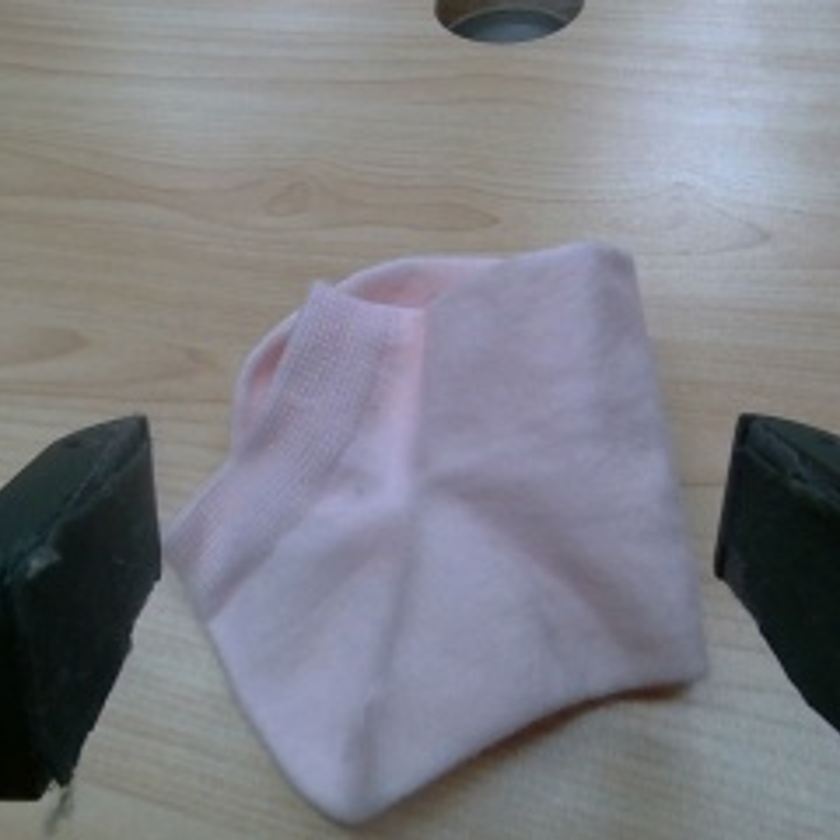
[INFO] the pink sock @ column 432, row 558 depth (from camera): 135 mm
[INFO] grip width for the pink sock @ column 432, row 558: 95 mm
